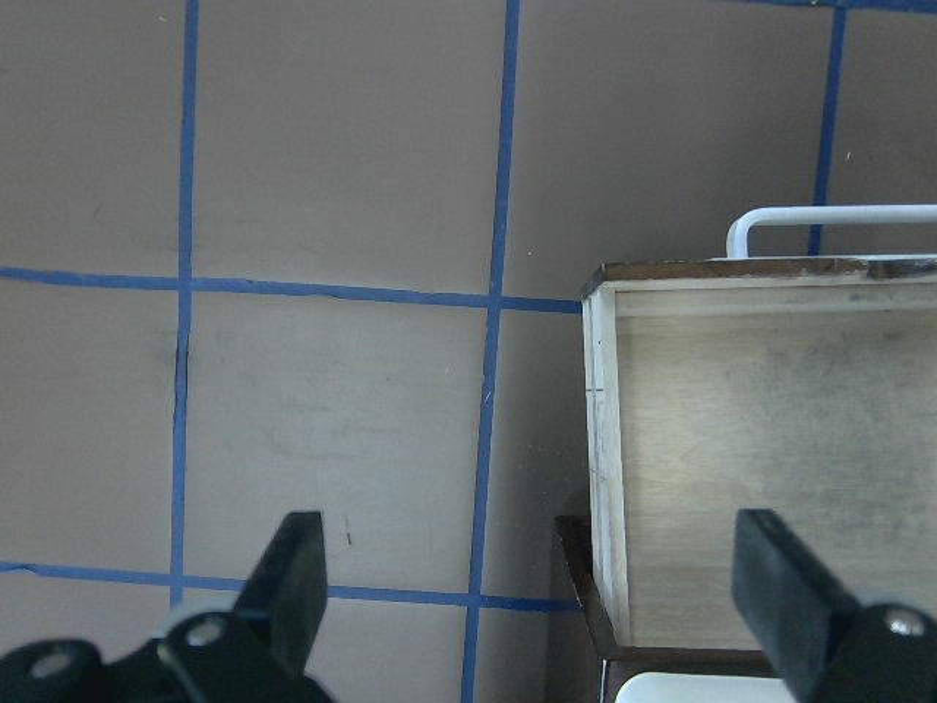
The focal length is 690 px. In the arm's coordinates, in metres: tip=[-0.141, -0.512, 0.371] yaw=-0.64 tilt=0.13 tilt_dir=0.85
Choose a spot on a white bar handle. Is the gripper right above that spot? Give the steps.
White bar handle: at (824, 213)
Spot straight below the gripper: (502, 363)
Gap right in the image ≈ 0.183 m
Gap up in the image ≈ 0.096 m
Image right, in the arm's axes = (cos(yaw), sin(yaw)) = (cos(-0.64), sin(-0.64)) = (0.802, -0.597)
Image up, in the arm's axes = (-sin(yaw), cos(yaw)) = (0.597, 0.802)
Move = gap right · image right + gap up · image up = 0.183 · (0.802, -0.597) + 0.096 · (0.597, 0.802) = (0.204, -0.032) m
Goal = tip + move = (-0.141, -0.512) + (0.204, -0.032) = (0.063, -0.544) m
Length of the move = √(0.204² + (-0.032)²) = 0.206 m
Lined up (within 0.02 m)? 0.206 ≥ 0.02, so no
